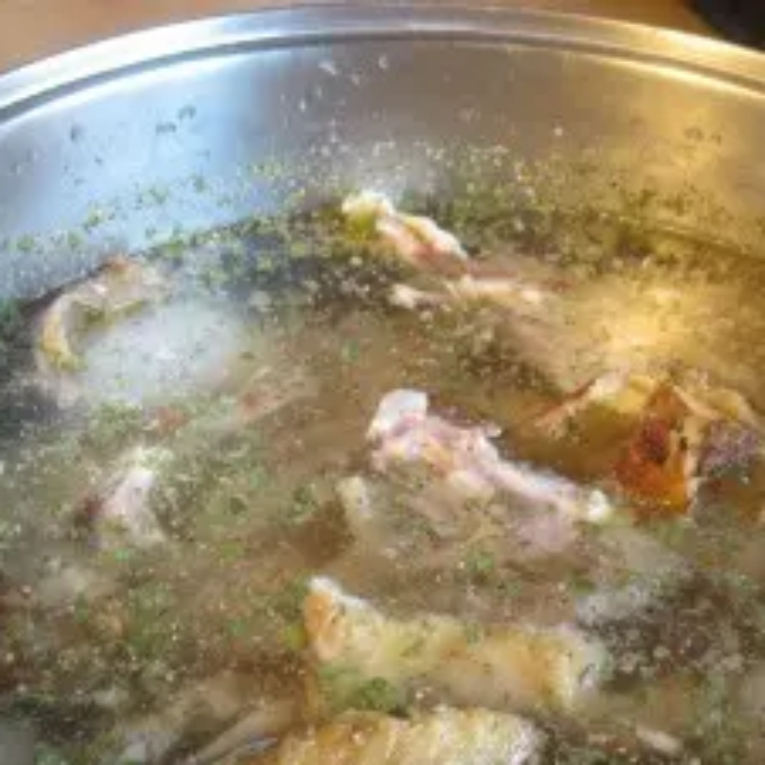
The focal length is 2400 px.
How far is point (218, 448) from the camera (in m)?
0.54
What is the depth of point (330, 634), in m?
0.49
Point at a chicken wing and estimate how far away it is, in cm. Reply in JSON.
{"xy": [451, 654], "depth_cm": 48.7}
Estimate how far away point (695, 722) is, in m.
0.48
